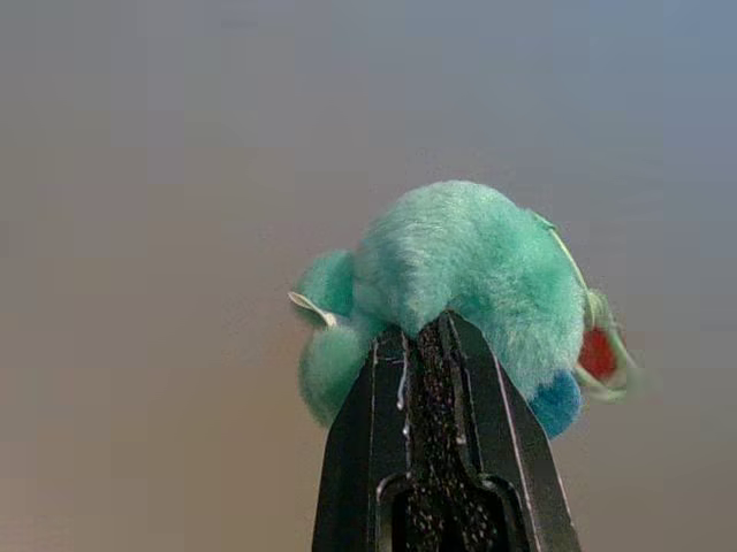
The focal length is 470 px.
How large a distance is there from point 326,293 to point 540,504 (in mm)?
71

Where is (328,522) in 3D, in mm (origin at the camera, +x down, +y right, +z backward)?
(33, -5, -63)

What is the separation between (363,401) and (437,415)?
12mm

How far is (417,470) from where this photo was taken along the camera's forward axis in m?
0.07

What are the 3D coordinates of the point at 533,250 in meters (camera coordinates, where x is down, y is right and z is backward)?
(-0.006, 0.041, -0.116)

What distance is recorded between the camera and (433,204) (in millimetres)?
114

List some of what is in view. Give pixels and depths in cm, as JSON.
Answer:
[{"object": "plush", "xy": [462, 265], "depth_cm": 10.7}]

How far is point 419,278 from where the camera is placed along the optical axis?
0.10 m

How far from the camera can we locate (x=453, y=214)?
11.3 cm

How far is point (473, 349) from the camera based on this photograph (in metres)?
0.09

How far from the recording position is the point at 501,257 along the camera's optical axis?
0.11m

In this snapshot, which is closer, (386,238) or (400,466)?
(400,466)

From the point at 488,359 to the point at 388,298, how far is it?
29mm

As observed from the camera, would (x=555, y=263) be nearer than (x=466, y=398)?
No

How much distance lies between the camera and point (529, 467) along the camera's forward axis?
66 mm

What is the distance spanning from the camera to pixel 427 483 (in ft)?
0.22

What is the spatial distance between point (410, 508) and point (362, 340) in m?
0.05
